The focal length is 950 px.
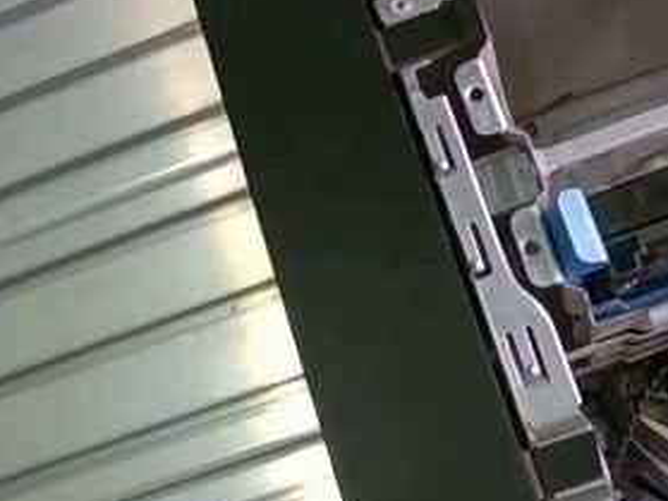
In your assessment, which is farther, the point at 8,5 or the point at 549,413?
the point at 8,5

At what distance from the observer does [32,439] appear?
405 millimetres

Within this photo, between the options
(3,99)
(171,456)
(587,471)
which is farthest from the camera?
(3,99)

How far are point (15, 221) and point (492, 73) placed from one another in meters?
0.28

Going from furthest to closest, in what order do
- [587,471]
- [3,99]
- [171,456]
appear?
[3,99] > [171,456] > [587,471]

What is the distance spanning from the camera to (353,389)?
0.19 m

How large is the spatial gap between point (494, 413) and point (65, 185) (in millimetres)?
294

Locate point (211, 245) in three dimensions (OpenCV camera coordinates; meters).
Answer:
(-0.050, -0.002, 0.403)

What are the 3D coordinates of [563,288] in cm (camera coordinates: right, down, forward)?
(4.9, 0.8, 19.7)

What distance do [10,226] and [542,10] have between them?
266 millimetres

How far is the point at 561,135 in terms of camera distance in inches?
14.27

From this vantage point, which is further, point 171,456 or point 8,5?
point 8,5

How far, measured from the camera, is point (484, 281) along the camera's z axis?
18.9 cm

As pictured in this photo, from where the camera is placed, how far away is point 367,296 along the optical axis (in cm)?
19.0

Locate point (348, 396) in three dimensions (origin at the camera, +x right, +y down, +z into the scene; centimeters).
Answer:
(0.3, 2.9, 18.7)

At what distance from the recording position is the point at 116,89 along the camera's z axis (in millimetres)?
428

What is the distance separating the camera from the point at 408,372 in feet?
0.61

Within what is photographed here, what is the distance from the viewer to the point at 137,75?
1.400ft

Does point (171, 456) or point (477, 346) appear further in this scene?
point (171, 456)

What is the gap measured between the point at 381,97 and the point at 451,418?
6.7 cm

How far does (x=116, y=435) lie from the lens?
1.297 feet

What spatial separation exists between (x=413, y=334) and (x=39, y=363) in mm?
267

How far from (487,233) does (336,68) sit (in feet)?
0.16
